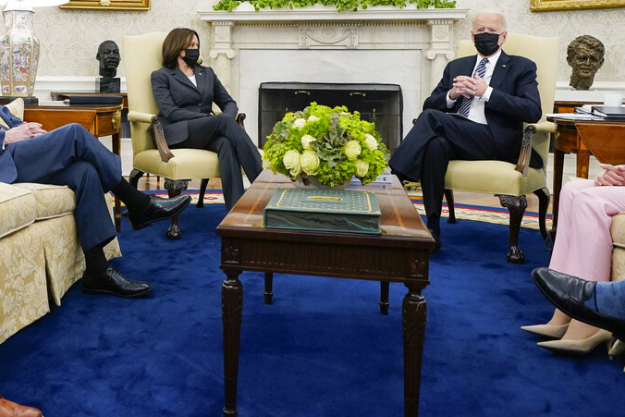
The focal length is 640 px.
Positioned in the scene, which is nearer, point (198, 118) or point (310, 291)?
point (310, 291)

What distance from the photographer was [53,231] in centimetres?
255

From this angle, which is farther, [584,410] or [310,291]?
[310,291]

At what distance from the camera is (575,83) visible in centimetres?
511

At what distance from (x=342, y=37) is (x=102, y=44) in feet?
7.12

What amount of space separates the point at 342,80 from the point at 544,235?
2.86 m

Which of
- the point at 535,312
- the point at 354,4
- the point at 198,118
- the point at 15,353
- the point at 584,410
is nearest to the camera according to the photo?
the point at 584,410

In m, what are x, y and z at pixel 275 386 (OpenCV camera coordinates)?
(-0.11, 0.52, 1.88)

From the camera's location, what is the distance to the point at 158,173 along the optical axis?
12.5 feet

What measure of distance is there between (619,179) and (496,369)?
836 millimetres

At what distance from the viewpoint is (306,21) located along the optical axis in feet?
19.4

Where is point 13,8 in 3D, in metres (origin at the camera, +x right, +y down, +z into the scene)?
(-1.69, -1.13, 3.64)

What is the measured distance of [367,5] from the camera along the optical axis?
569cm

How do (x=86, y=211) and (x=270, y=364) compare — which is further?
(x=86, y=211)

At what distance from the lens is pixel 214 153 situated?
385 centimetres

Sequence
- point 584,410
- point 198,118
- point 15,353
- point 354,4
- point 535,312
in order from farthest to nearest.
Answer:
point 354,4, point 198,118, point 535,312, point 15,353, point 584,410

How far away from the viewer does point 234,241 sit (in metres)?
1.63

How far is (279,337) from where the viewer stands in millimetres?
2257

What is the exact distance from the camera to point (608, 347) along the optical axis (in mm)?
2193

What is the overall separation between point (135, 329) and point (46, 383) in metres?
0.46

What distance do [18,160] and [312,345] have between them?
146 cm

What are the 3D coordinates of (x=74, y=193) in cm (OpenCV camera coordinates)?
(-101, -6, 274)

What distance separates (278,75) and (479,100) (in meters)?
2.88
